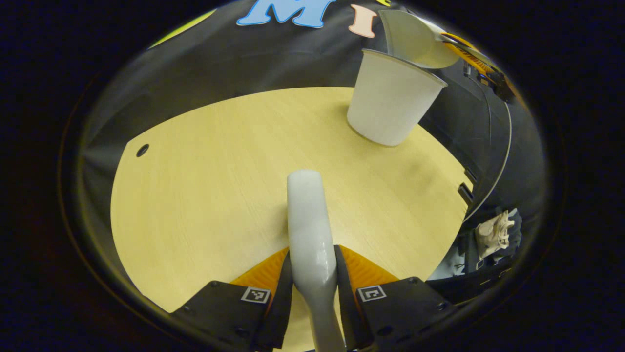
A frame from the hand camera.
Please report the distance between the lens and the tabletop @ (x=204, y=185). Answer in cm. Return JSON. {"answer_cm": 22.1}
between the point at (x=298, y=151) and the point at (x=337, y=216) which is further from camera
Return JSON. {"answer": "point at (x=298, y=151)"}
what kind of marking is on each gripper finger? Each finger has a small square black-and-white fiducial-style tag on it.
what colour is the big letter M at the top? light blue
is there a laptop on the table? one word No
